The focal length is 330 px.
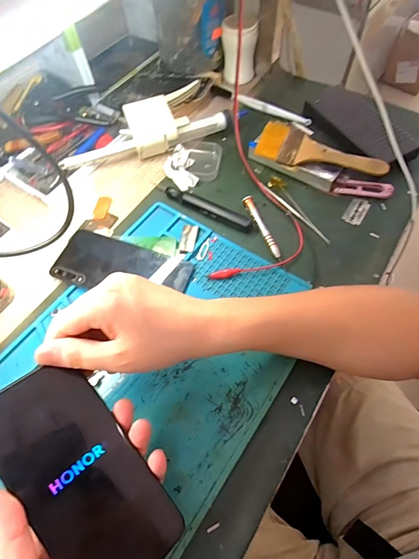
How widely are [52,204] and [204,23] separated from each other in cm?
34.7

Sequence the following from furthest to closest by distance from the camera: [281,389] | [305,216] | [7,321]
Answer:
[305,216] → [7,321] → [281,389]

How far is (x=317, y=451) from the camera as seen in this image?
0.552m

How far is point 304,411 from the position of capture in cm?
30.8

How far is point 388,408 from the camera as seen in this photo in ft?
1.698

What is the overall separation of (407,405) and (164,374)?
428 millimetres

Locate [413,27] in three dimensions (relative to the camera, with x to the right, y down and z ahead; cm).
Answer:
(104.7, -129.1, 171.7)

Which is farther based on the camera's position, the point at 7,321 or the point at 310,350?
the point at 7,321

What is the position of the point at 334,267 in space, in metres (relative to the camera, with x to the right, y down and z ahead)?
(0.142, -0.014, 0.380)

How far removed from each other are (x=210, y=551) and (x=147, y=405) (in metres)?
0.123

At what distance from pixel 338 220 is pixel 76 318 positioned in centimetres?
32.5

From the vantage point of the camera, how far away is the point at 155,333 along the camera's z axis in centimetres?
23.8

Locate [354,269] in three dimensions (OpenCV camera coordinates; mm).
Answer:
(164, -11, 378)

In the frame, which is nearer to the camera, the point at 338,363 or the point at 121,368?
the point at 121,368

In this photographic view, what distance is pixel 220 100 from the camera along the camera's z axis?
54.6 centimetres

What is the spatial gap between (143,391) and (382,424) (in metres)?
0.394

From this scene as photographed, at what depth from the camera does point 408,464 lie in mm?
475

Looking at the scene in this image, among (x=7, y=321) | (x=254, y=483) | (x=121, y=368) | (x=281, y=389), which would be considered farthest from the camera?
(x=7, y=321)

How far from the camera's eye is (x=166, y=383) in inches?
12.84

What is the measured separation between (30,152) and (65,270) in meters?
0.217

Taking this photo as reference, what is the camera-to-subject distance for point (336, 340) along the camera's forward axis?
0.964 ft

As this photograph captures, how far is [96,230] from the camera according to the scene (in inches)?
16.47

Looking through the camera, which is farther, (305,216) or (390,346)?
(305,216)
